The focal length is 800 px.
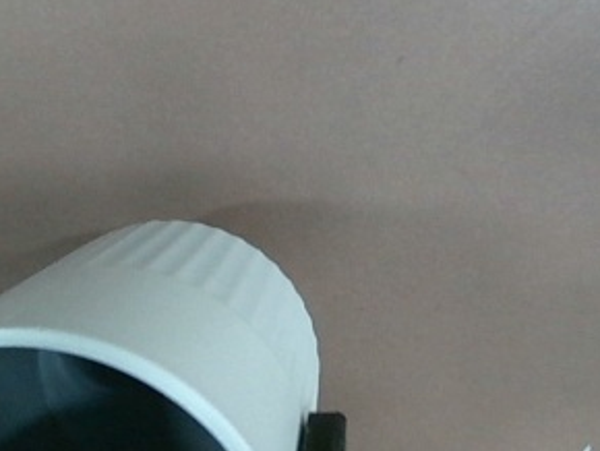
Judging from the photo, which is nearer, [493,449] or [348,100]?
[348,100]

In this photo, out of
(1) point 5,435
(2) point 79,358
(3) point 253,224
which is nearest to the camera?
(1) point 5,435

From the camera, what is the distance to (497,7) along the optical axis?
9.03 inches

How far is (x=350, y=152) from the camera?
0.793ft

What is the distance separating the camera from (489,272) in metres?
0.247

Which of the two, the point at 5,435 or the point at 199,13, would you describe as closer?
the point at 5,435

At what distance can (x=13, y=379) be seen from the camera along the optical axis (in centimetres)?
21.1

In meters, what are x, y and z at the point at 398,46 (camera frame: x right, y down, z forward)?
(0.029, -0.053, 0.234)

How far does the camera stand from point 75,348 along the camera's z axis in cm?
13.0

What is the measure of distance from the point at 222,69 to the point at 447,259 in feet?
0.295

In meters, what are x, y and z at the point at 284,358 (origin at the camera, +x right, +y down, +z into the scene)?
(-0.003, 0.028, 0.173)

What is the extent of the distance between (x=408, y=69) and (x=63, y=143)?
107 mm

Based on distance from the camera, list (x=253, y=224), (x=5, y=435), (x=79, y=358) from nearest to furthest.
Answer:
1. (x=5, y=435)
2. (x=79, y=358)
3. (x=253, y=224)

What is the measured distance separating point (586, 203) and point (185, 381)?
15.6 centimetres

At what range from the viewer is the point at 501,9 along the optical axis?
22.9 cm

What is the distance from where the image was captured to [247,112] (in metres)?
0.241

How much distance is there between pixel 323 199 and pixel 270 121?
0.095 ft

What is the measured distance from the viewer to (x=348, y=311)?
253 millimetres

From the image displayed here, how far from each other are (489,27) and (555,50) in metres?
0.021

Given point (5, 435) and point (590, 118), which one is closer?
point (5, 435)

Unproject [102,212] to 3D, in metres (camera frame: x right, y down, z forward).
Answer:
(-0.060, -0.005, 0.251)

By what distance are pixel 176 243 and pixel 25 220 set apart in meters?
0.074

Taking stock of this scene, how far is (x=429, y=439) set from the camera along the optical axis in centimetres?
26.1
